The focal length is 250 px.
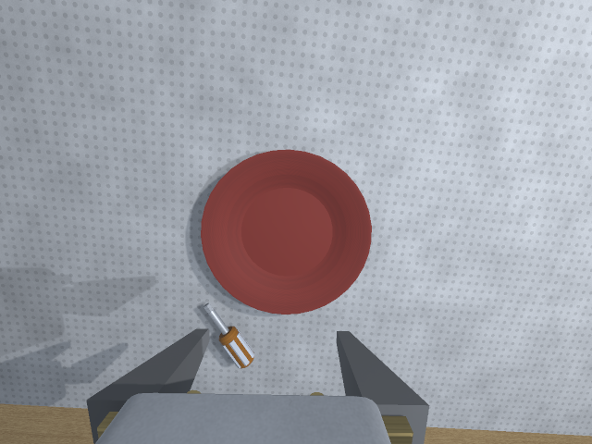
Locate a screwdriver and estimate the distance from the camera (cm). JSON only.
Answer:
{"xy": [232, 340], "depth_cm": 32.7}

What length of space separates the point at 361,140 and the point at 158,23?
10.09 inches

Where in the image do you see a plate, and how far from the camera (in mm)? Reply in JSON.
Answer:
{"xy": [286, 231], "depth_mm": 319}

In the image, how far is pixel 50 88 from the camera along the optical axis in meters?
0.28

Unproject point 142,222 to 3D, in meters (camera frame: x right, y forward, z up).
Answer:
(-0.194, 0.316, -0.001)

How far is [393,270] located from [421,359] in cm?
15.1

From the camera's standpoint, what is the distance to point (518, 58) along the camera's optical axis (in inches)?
11.22

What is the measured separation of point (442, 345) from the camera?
0.36 m

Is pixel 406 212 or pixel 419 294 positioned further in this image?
pixel 419 294

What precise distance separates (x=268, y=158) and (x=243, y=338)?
247 mm

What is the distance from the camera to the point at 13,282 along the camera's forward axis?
32.9 cm

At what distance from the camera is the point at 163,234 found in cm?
32.0

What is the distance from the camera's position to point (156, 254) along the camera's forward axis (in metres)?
0.33

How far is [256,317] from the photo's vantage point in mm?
349

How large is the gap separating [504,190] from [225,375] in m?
0.46

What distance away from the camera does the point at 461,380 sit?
37.9 cm

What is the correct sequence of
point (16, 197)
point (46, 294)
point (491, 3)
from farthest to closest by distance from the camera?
point (46, 294), point (16, 197), point (491, 3)

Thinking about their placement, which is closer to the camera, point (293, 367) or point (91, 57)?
point (91, 57)

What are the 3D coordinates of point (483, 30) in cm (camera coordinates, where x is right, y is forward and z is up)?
(20.9, 27.8, 21.3)
